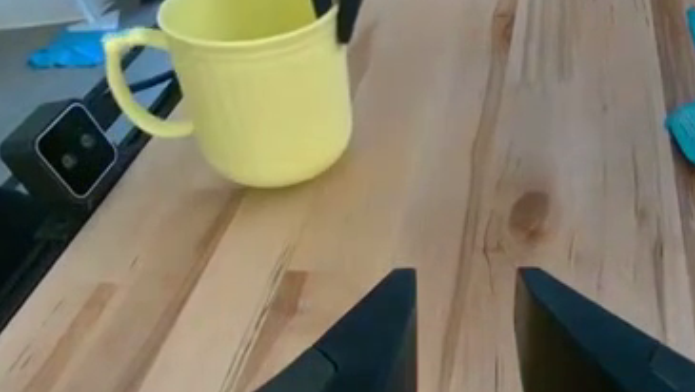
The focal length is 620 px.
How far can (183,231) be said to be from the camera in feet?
1.117

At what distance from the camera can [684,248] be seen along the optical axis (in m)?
0.242

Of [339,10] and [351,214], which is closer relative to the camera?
[339,10]

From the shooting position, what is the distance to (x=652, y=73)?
32.8 centimetres

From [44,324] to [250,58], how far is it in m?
0.167

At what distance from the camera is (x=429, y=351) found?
0.799 feet

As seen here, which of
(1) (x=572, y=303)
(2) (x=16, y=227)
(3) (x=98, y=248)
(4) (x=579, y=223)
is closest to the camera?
(1) (x=572, y=303)

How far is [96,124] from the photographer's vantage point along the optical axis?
0.381 meters

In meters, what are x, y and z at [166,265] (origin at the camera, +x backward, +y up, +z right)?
(-0.325, -0.035, -0.090)

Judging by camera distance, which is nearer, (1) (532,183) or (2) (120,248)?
(1) (532,183)

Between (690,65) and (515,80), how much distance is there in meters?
0.097

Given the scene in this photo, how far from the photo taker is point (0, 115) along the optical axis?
243.5cm

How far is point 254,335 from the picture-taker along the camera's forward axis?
0.275 m

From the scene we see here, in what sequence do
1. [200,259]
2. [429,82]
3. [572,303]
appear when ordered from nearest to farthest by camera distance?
[572,303] → [200,259] → [429,82]

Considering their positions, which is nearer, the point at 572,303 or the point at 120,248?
the point at 572,303

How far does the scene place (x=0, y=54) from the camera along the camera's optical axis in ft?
9.478

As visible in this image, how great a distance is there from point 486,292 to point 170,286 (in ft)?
0.505

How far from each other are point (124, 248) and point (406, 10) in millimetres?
259

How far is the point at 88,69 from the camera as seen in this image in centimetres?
253.9

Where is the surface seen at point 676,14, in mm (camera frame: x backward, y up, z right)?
(-363, 113, 205)

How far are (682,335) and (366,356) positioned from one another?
192 millimetres

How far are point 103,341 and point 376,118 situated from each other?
185mm

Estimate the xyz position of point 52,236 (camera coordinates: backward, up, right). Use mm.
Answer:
(-369, -23, -165)
